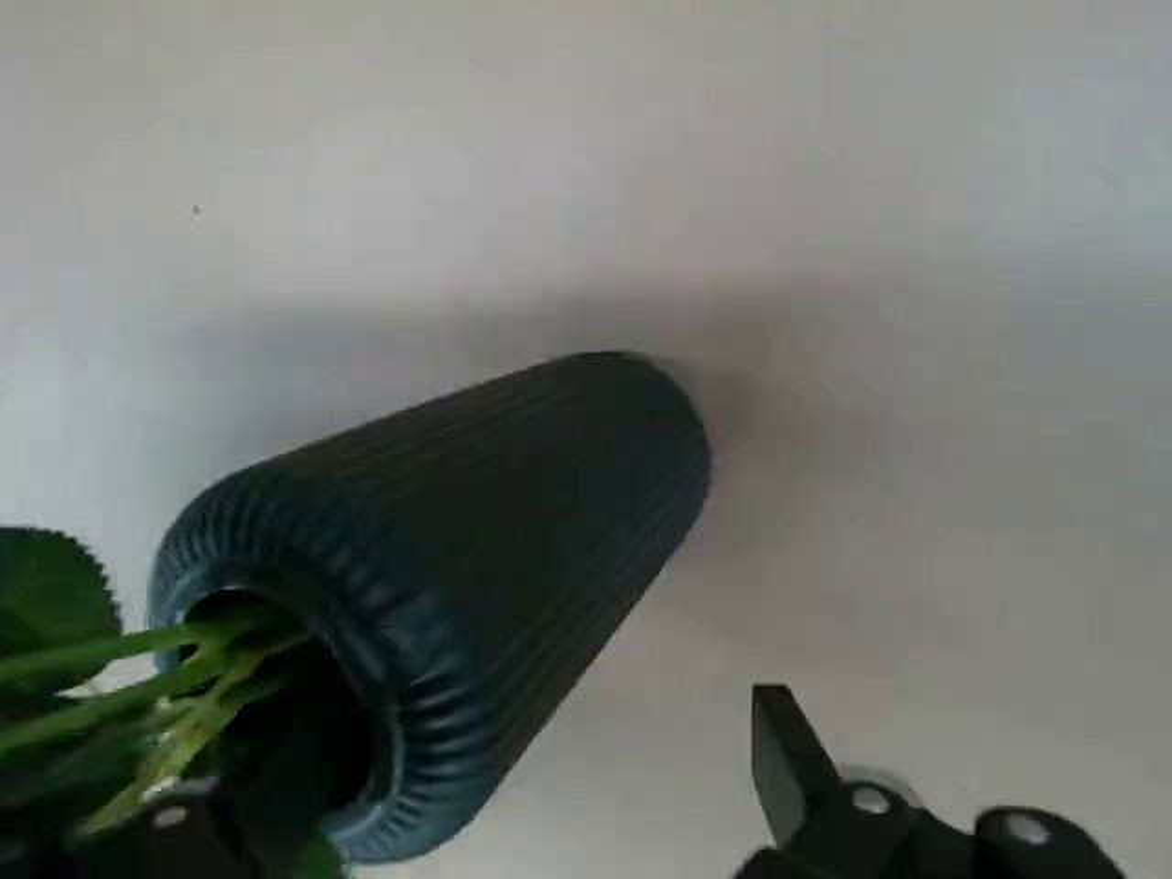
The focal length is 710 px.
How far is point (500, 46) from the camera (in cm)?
29.5
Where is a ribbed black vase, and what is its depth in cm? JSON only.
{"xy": [466, 541], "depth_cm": 15.4}
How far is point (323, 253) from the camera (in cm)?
35.7
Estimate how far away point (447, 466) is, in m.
0.169
